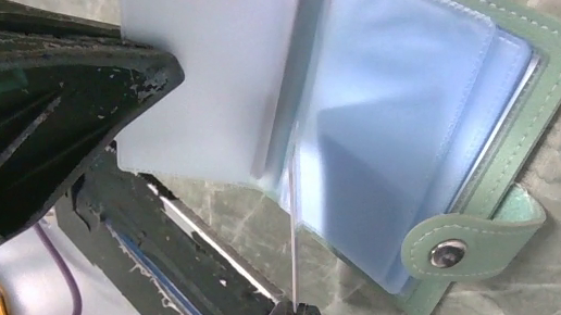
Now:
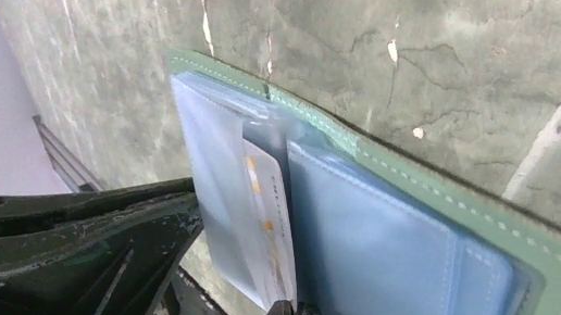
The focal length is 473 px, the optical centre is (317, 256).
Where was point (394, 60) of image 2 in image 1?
out of view
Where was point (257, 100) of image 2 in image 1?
out of view
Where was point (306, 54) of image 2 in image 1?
out of view
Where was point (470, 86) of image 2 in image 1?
out of view
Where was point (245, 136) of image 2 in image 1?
out of view
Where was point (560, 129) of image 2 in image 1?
out of view
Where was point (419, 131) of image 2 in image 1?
out of view
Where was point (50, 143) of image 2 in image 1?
out of view
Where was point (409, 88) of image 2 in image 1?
out of view
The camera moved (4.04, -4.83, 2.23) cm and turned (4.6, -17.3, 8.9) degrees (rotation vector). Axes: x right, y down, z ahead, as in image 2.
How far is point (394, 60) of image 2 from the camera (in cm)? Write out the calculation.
Same point in image 1: out of view, so can't triangulate
Depth ~ 9.9 cm
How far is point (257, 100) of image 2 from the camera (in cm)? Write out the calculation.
Same point in image 1: out of view, so can't triangulate
Depth ~ 14.4 cm
